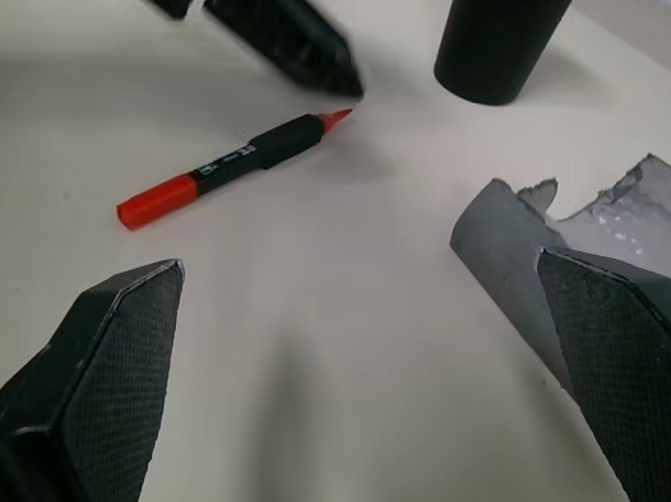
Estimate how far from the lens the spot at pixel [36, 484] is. ~5.5 cm
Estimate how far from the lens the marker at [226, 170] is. ~20.8 cm
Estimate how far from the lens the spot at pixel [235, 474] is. ~13.2 cm
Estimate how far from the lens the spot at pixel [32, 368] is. ~6.0 cm
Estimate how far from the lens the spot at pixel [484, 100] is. ~31.4 cm
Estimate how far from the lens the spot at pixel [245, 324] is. ~16.5 cm
